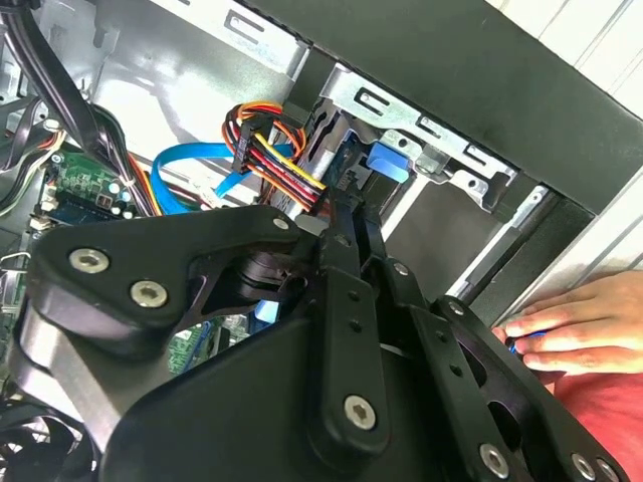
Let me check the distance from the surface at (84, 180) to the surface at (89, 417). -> roughly 28.0 cm
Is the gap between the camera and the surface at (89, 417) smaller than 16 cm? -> yes
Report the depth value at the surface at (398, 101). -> roughly 13.7 cm
